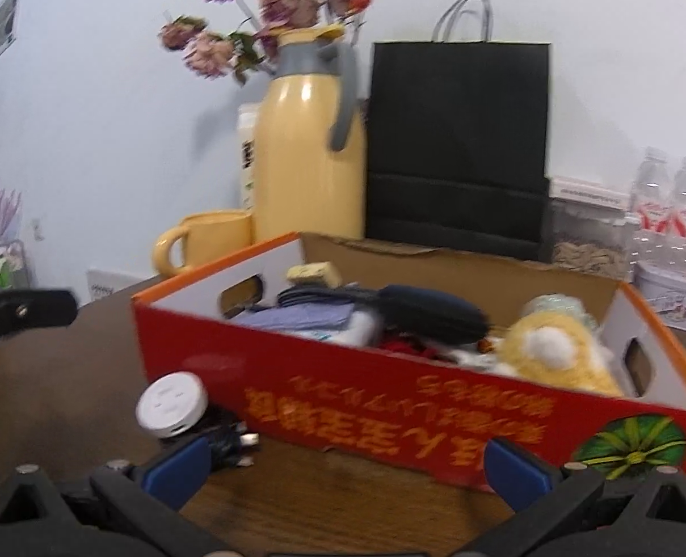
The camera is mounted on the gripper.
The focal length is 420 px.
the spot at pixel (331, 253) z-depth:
17 in
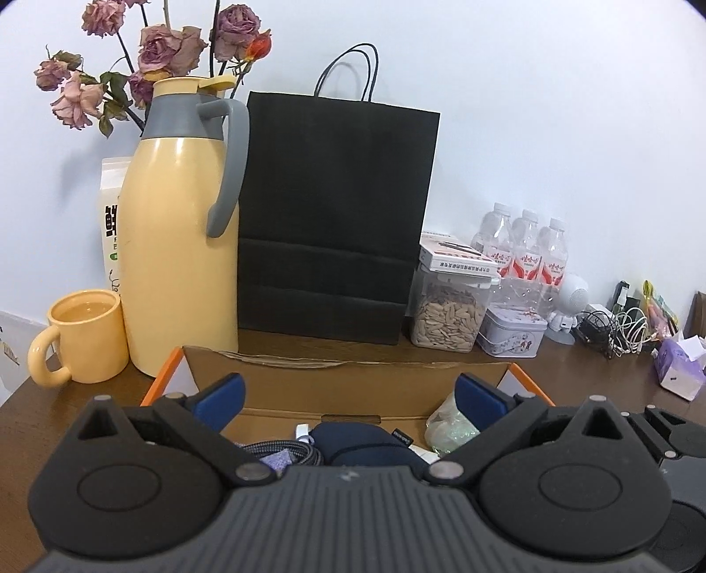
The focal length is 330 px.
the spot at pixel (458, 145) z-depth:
19 in
